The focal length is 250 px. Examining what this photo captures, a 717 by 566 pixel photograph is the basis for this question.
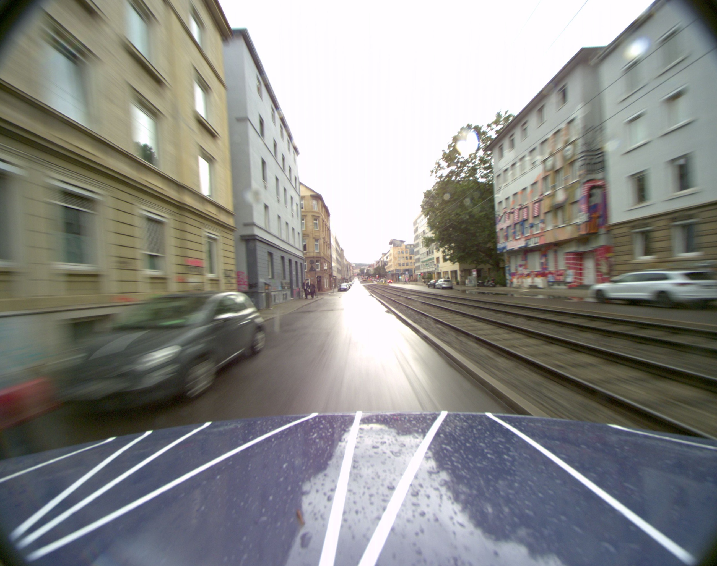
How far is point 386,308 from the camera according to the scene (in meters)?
16.2

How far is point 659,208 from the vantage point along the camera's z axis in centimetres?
1358

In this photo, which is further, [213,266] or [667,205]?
[667,205]

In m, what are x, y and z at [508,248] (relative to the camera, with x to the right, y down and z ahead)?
(17.22, -4.32, 29.25)

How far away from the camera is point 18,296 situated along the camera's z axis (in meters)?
4.72

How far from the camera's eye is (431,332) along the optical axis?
7910 millimetres

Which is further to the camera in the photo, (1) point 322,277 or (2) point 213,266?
(1) point 322,277

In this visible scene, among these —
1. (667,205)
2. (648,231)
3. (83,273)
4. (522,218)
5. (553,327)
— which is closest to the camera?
(83,273)

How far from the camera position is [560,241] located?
2187 cm

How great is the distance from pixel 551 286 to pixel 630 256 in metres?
9.99

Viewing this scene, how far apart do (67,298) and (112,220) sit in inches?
87.5

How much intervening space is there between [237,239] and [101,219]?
942cm

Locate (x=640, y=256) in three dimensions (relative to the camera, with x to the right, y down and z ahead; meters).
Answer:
(16.72, -1.76, 14.99)

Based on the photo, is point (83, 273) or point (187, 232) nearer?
point (83, 273)

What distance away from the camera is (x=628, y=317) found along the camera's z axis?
8688 mm

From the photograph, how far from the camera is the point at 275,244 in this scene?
62.0 ft

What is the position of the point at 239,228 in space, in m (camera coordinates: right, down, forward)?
(-7.51, -3.54, 15.65)

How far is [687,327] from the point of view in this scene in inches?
251

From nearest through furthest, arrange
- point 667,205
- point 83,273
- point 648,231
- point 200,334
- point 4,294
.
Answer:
point 200,334 → point 4,294 → point 83,273 → point 667,205 → point 648,231

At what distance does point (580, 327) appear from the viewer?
7776 millimetres

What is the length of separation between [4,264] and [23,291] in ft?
1.74

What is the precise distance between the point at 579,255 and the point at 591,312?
15.1 metres

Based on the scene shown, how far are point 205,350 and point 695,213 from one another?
20.8 metres
